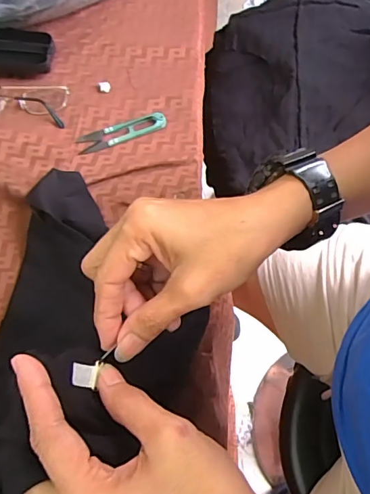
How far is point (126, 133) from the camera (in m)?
0.486
